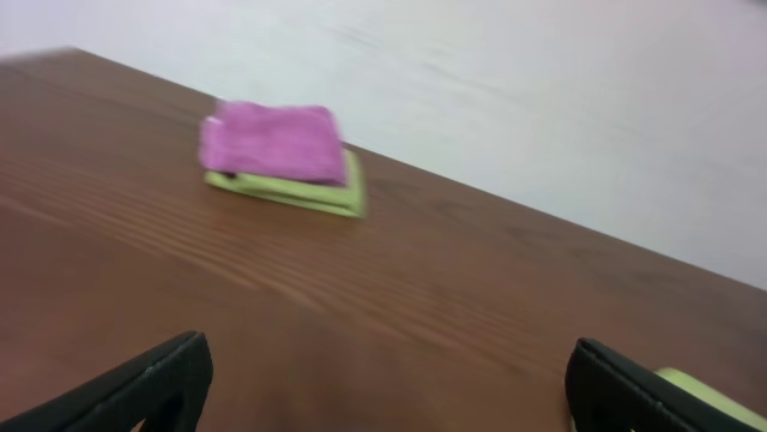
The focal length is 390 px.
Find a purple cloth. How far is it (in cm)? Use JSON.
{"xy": [267, 142], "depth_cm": 43.0}
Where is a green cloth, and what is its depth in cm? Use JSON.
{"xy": [326, 198], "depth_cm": 43.2}
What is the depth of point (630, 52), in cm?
53.8
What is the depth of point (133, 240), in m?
0.32
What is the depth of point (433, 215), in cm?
51.6
